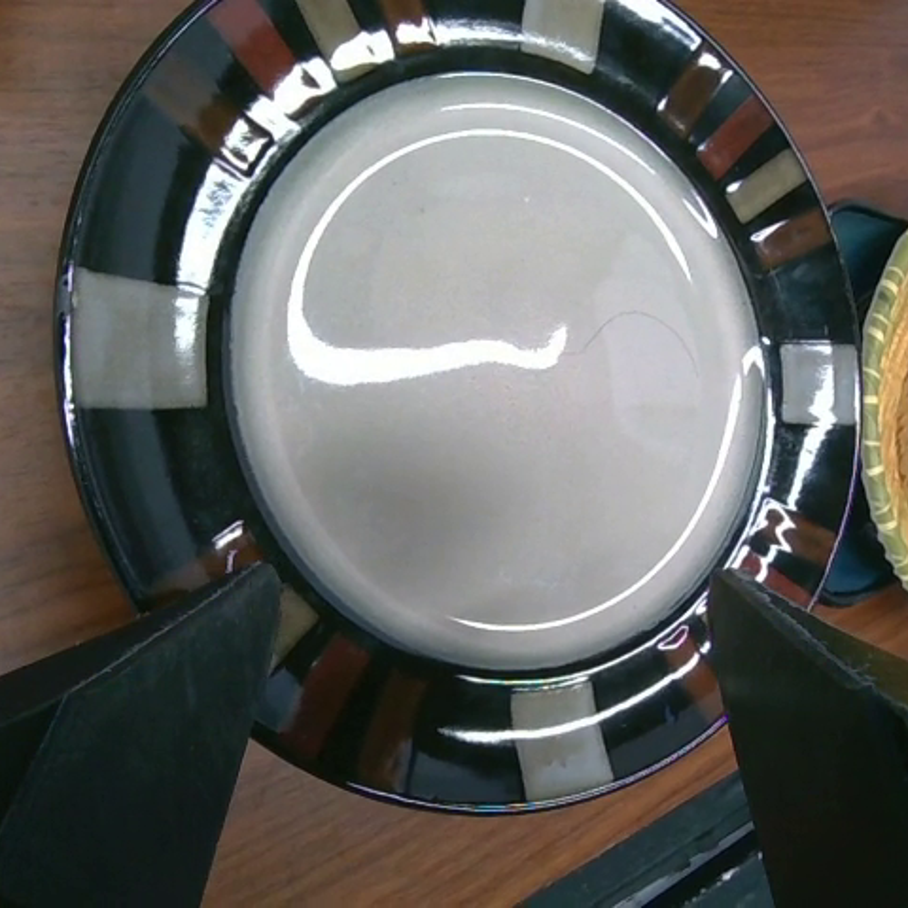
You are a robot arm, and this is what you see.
1. Which way, and how far, should the hand shift sideways to be centered on the black-rimmed cream plate @ column 458, row 322?
1.1 centimeters to the left
2. How far away along the pointing direction is the black-rimmed cream plate @ column 458, row 322 from the gripper fingertips?
7.5 centimeters
